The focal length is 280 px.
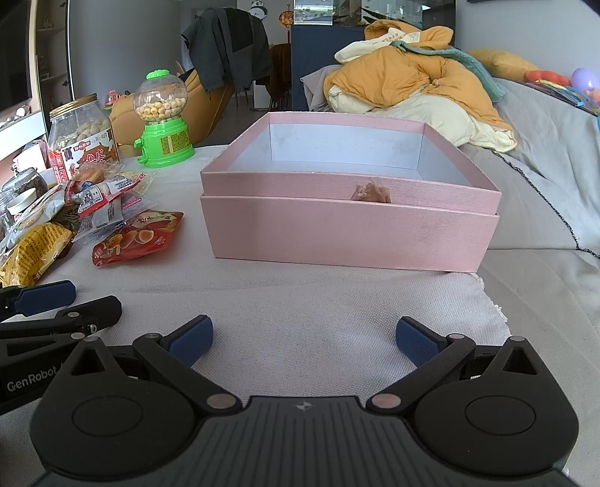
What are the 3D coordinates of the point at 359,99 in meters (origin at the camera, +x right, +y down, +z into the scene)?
(0.199, -0.542, 0.877)

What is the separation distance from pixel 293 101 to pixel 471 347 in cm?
161.2

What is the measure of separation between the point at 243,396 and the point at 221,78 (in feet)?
4.663

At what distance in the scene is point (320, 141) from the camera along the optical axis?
0.335 m

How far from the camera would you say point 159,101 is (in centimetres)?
32.2

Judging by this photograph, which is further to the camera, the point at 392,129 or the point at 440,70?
the point at 440,70

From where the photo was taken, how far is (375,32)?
1098mm

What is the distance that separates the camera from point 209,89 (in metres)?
1.157

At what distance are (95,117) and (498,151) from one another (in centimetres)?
105.0

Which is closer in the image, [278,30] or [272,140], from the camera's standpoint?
[272,140]

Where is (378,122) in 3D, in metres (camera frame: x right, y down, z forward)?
(0.095, -0.163, 0.318)

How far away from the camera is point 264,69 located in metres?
1.355

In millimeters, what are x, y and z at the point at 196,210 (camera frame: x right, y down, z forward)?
(-105, -40, 258)

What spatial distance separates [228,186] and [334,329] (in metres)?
0.106

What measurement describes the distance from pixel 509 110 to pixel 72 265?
117.7cm

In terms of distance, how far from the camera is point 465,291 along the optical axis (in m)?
0.173

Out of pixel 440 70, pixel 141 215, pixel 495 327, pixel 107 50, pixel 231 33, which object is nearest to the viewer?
pixel 495 327

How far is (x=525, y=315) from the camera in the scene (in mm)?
240

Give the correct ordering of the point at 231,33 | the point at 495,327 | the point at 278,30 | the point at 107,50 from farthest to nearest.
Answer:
the point at 278,30
the point at 107,50
the point at 231,33
the point at 495,327

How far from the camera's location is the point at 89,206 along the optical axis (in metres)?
0.208

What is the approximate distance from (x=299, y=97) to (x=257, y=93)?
2.289m

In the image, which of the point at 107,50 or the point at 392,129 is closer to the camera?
the point at 392,129

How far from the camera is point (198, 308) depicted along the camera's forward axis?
163mm
